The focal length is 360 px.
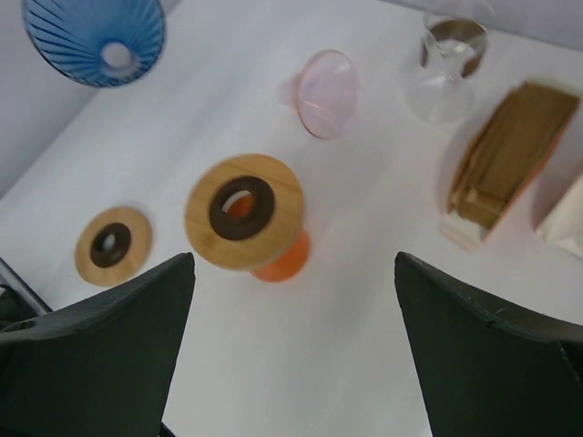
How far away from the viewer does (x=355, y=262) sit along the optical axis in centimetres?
44.4

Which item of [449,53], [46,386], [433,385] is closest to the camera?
[46,386]

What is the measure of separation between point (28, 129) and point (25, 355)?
74.8cm

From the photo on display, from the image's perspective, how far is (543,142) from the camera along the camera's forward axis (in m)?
0.342

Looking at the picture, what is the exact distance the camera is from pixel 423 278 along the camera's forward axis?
11.6cm

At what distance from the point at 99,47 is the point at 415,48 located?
449 mm

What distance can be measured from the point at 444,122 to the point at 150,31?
0.382 m

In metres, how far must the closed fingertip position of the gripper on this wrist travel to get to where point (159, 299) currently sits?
0.057

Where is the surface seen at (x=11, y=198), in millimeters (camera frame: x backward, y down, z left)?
(-620, -40, 501)

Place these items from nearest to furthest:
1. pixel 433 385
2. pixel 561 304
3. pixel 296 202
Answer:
pixel 433 385 → pixel 296 202 → pixel 561 304

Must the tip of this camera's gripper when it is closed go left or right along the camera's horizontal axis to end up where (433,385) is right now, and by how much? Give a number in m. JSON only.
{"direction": "right", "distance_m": 0.043}

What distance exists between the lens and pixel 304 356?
0.416m

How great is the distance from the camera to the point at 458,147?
1.544ft

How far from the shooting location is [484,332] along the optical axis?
0.078 meters

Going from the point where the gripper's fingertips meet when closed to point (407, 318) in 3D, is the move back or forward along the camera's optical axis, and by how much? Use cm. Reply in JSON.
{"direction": "back", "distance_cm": 1.8}

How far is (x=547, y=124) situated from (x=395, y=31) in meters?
0.322

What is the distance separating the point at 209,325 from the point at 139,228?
183 millimetres

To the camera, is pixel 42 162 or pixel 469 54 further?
pixel 42 162

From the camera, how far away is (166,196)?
1.791 ft

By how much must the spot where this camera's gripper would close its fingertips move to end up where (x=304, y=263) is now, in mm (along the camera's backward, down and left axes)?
(-307, 38, -13)

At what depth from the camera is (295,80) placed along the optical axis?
22.68 inches

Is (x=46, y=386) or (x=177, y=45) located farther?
(x=177, y=45)

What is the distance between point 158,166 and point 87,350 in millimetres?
540

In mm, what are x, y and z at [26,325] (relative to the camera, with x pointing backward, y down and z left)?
(-77, 23, 59)

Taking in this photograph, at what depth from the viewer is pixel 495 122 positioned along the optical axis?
0.357 m

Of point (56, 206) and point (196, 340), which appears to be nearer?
point (196, 340)

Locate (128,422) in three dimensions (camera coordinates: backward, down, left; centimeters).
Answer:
(-9.2, 5.3, 4.3)
